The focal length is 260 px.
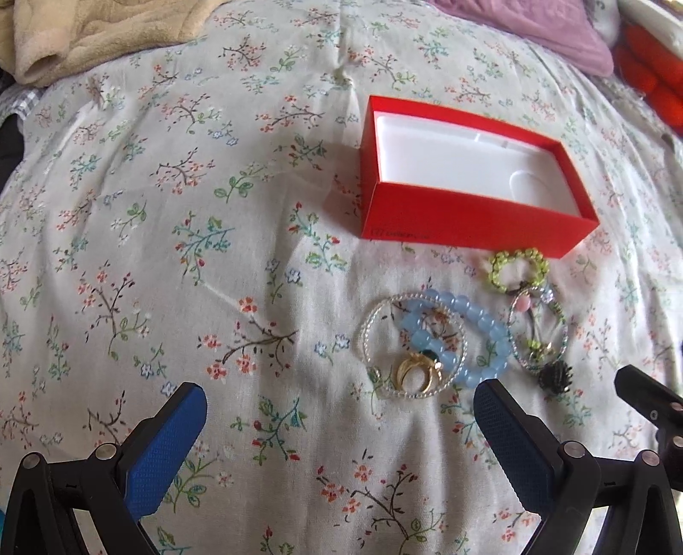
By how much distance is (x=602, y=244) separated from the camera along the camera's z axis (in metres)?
0.23

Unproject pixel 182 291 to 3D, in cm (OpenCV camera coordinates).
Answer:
(-10.1, 0.3, 18.2)

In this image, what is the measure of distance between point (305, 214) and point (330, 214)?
1.8 cm

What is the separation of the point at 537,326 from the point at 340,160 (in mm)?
199

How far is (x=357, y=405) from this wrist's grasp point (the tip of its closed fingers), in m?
0.05

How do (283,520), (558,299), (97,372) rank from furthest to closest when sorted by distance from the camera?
1. (558,299)
2. (97,372)
3. (283,520)

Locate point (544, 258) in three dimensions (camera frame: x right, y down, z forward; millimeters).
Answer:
(170, -24, 223)

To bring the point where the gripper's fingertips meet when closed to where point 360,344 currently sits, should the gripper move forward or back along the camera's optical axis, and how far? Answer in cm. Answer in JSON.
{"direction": "forward", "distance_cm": 5.3}

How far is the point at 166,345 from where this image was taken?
16.7cm

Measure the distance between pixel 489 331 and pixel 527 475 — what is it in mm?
140

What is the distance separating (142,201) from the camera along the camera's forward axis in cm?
20.8

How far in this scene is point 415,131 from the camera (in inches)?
8.37

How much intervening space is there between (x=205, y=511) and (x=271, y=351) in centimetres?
10.4

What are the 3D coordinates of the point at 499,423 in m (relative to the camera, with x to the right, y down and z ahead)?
(0.051, 0.044, 0.085)

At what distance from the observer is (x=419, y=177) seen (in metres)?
0.19

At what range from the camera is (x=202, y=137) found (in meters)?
0.24

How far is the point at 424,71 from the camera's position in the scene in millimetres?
294

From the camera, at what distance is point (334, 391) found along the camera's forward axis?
0.554ft

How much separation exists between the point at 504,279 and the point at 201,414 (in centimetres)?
20.9

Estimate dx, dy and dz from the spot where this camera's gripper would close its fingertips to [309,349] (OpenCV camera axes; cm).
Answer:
(-1.9, 0.1, 4.6)

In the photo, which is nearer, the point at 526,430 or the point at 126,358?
the point at 526,430

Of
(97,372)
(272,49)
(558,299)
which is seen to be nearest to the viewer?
(97,372)

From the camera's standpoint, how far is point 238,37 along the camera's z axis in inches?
11.15

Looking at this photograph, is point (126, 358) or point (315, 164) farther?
point (315, 164)

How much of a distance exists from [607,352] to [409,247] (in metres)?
0.20

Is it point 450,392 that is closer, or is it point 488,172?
point 450,392

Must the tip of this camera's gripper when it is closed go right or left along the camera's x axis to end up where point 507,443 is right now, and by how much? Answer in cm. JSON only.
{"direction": "right", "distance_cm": 5.1}
